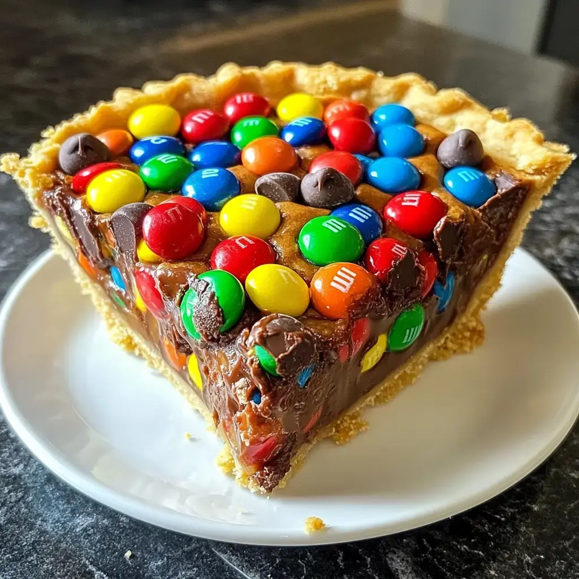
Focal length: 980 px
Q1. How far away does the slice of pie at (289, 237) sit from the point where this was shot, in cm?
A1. 21.4cm

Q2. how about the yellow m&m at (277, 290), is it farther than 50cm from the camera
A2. No

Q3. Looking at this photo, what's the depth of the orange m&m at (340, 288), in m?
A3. 0.199m

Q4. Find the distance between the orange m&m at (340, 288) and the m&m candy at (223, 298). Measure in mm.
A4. 24mm

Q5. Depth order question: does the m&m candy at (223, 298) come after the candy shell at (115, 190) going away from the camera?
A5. No

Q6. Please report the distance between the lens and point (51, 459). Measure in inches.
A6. 8.2in

